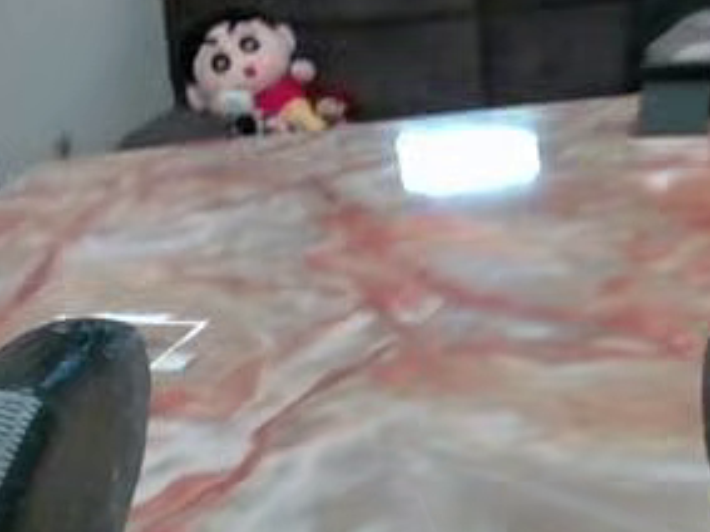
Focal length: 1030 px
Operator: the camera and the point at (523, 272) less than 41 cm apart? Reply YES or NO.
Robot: NO
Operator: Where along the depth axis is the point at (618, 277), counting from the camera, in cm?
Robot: 57.7 cm
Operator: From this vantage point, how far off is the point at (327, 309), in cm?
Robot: 57.3 cm
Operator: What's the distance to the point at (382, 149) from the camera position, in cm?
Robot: 98.7 cm
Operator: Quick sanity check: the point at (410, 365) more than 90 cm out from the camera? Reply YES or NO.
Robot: NO
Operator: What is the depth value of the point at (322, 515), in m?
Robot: 0.371 m
